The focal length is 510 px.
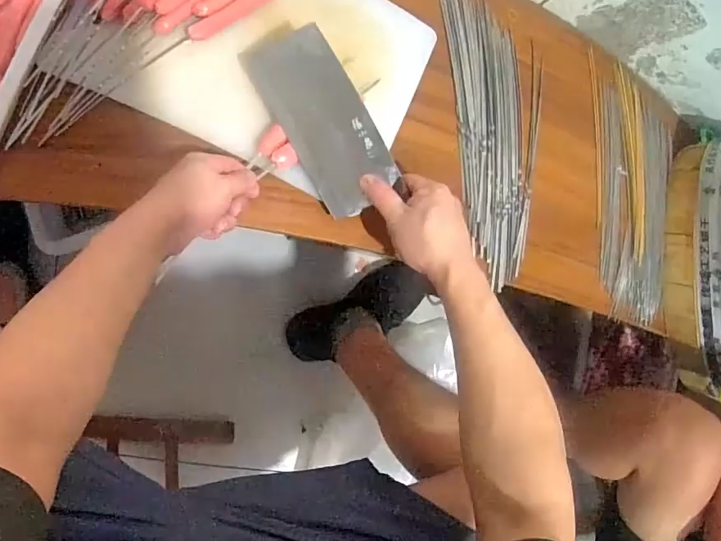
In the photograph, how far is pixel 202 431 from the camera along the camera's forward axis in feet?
2.47

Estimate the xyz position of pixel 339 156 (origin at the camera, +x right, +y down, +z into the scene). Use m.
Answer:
(-0.016, -0.110, 0.485)

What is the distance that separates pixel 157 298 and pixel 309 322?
9.84 inches

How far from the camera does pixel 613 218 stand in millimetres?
693

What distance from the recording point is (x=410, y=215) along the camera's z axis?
0.46 m

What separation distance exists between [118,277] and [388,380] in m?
0.41

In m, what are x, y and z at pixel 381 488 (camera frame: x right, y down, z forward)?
(0.030, 0.218, 0.487)

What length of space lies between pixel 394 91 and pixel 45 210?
0.46 m

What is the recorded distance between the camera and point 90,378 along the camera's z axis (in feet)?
1.02

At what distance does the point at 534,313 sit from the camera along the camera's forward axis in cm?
92.4

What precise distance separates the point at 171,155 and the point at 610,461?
719mm

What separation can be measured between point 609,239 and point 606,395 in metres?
0.38

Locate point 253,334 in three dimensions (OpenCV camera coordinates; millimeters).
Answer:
(-173, 104, 801)

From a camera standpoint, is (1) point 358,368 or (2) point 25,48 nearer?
(2) point 25,48

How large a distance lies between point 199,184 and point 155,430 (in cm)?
49.2

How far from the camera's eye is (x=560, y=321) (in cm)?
92.2

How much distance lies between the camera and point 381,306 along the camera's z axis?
30.42 inches

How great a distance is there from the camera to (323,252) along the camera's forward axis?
2.757 feet

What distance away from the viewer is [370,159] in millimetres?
489
